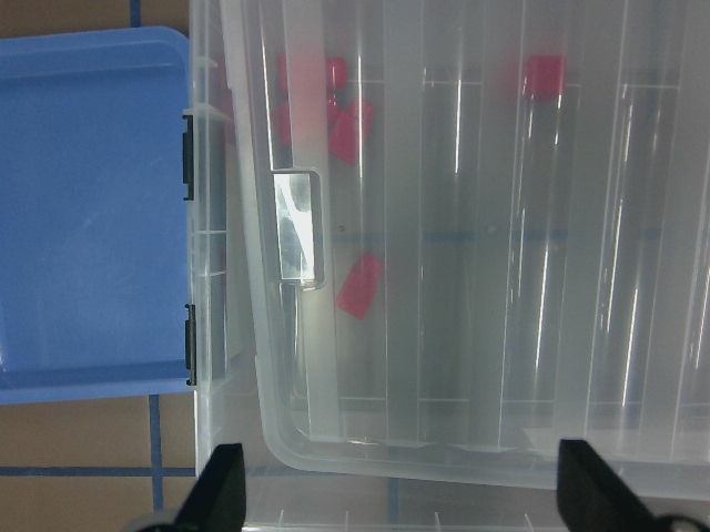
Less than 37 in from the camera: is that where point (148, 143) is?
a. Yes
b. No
a.
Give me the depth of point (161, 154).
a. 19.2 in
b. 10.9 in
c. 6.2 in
a.
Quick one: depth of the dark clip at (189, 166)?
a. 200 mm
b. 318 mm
b.
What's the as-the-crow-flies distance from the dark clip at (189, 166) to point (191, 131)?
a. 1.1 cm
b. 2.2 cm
b.
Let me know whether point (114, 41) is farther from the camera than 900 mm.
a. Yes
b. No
b.
